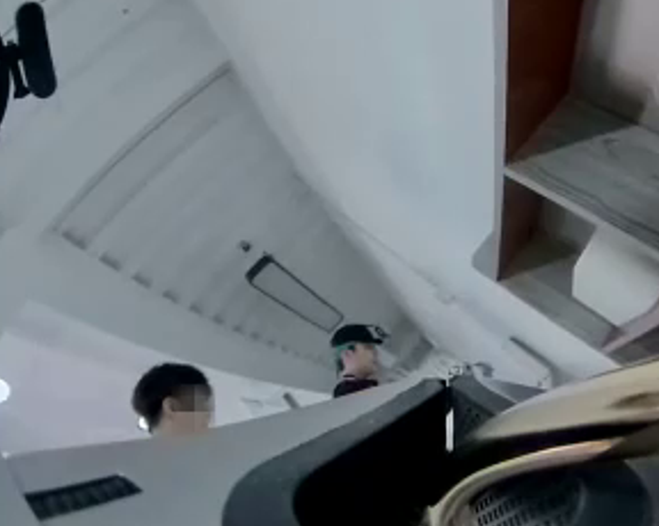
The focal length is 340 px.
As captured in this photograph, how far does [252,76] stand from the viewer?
4.435 feet

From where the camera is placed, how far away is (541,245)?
1.741 ft

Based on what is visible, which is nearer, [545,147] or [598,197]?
[598,197]

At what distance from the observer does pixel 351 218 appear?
198.5cm

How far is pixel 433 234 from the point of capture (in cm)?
109.4

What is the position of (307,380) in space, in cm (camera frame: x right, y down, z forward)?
(-28.9, 136.7, 419.9)

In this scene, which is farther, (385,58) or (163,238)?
(163,238)

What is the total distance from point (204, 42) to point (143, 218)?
0.963m

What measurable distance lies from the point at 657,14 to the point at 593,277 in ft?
1.001

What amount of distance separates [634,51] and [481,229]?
0.617 m

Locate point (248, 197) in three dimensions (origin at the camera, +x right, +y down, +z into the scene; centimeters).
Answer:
(-49.9, -38.1, 217.2)

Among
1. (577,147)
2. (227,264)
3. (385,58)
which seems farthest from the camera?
(227,264)

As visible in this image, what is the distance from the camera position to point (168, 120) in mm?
1608

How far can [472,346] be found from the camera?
2.256 m

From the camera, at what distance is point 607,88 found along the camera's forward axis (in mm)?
241

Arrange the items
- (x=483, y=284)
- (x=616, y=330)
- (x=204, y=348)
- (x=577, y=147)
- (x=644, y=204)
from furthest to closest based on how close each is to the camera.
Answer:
(x=204, y=348), (x=483, y=284), (x=616, y=330), (x=577, y=147), (x=644, y=204)

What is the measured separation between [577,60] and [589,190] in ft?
0.484

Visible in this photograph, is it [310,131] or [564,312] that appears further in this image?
[310,131]

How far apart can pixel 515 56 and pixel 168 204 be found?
199.6 cm

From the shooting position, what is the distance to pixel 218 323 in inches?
108.05

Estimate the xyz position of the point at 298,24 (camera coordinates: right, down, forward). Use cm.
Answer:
(-10.6, -53.7, 71.4)

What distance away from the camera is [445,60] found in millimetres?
428

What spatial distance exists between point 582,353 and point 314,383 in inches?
149.56
